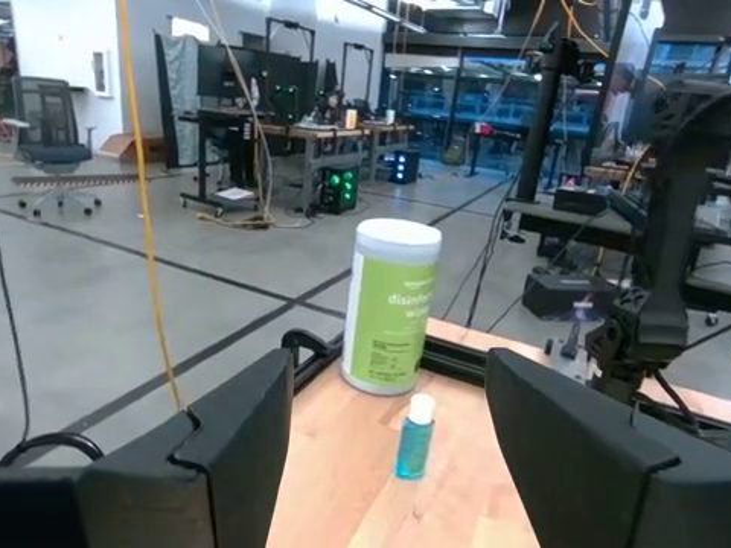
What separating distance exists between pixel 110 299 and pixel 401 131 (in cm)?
406.7

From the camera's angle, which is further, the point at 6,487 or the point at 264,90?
the point at 264,90

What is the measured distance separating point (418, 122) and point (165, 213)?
315.2 centimetres

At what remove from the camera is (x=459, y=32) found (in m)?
5.566

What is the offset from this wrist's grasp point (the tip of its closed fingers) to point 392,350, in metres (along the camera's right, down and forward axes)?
(0.028, 0.076, 0.508)

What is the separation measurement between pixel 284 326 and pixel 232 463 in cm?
261.8

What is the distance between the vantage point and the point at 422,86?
579.2 cm

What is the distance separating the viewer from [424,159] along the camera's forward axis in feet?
19.916

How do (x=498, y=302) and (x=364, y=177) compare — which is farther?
(x=364, y=177)

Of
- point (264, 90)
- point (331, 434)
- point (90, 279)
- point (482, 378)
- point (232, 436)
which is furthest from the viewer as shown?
point (264, 90)

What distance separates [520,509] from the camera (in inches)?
19.04

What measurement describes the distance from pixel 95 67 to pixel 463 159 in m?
4.267

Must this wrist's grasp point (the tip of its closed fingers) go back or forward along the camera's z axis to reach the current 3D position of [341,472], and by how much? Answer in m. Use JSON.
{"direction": "forward", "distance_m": 0.394}

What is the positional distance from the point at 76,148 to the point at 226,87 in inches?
59.71

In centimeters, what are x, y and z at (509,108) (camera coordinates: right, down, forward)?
(162.1, -186.8, 567.0)

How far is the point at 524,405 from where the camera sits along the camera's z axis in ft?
0.289

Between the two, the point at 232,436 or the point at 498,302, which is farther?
the point at 498,302

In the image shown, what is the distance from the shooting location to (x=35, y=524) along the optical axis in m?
0.035

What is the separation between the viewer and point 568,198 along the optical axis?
1.209 m

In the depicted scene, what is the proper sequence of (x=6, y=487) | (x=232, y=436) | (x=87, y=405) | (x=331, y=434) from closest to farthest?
(x=6, y=487) < (x=232, y=436) < (x=331, y=434) < (x=87, y=405)

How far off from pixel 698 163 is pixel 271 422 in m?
0.614

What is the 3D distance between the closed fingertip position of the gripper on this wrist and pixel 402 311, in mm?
492

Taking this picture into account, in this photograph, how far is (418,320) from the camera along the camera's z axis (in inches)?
24.21

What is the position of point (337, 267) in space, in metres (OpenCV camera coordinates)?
(-0.209, -0.048, 3.580)

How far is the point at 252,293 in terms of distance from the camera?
298.7 cm

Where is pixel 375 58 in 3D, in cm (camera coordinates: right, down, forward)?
(10.9, -251.7, 578.8)

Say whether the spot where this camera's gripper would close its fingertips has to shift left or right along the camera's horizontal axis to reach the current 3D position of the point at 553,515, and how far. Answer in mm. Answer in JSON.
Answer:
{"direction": "right", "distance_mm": 25}
